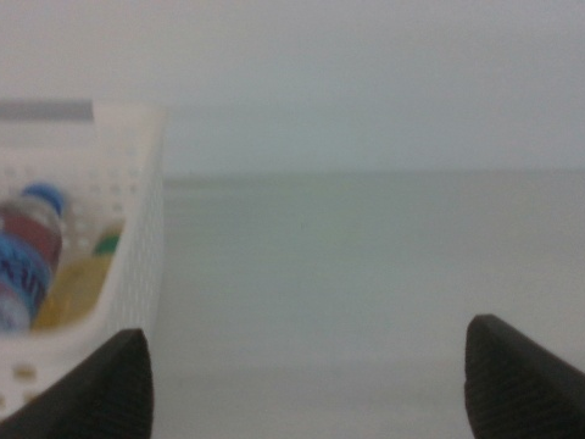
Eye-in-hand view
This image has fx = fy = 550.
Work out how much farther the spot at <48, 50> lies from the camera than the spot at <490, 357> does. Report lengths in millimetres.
451 mm

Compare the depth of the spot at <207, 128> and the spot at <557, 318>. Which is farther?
the spot at <207, 128>

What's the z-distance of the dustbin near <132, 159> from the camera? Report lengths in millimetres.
427 mm

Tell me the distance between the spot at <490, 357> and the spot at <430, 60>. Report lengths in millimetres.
552 mm

